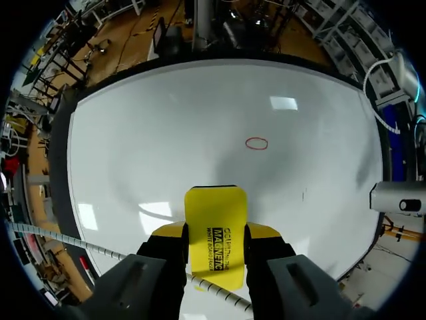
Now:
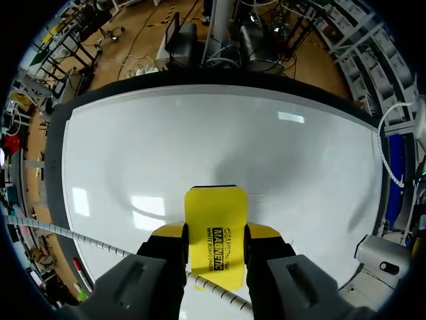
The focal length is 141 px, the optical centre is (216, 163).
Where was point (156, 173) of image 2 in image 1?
[160, 138]
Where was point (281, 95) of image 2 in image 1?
[267, 63]
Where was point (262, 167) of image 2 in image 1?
[262, 121]
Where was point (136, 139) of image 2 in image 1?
[139, 113]
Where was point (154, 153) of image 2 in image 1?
[157, 121]
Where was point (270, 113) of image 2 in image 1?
[260, 77]
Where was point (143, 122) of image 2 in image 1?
[145, 97]
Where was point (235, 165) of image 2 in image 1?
[236, 121]
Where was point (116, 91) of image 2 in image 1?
[116, 79]
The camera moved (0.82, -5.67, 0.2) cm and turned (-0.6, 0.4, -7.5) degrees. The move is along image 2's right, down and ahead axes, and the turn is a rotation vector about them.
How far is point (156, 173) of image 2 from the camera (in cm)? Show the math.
Match in image 1: (160, 138)
Lens distortion: too large to triangulate
Estimated depth ≈ 17.3 cm
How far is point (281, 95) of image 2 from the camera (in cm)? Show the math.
Match in image 1: (267, 63)
Lens distortion: too large to triangulate
Estimated depth ≈ 18.6 cm
